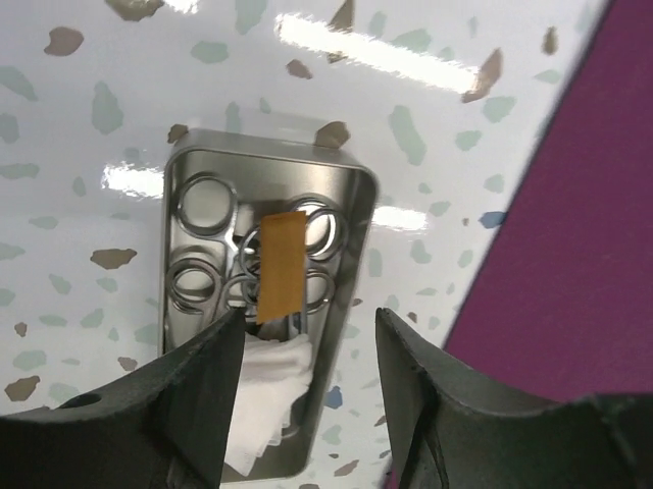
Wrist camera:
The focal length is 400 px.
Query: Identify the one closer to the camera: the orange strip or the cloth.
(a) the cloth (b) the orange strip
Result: b
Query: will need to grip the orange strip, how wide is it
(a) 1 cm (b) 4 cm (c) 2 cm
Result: c
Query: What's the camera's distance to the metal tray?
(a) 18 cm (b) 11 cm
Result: a
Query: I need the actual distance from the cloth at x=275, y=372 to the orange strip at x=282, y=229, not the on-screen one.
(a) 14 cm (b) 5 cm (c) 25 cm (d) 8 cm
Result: d
